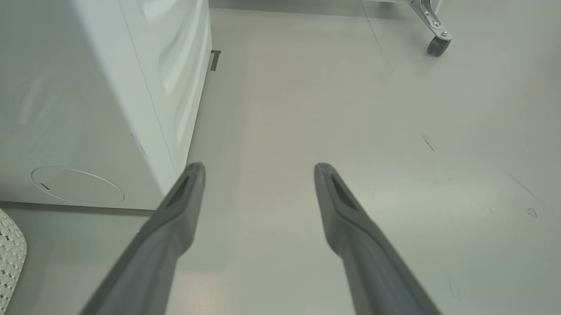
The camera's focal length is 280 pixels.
- farther from camera (the spot at x=245, y=67 vs the spot at x=139, y=296): the spot at x=245, y=67
- depth of the spot at x=191, y=275: 0.376 metres
- the spot at x=369, y=309 distance to camera: 0.066 metres
- the spot at x=301, y=201 distance from viewpoint: 0.479 metres
- 3D distance between the spot at x=369, y=309 and the spot at x=139, y=296: 0.053 metres
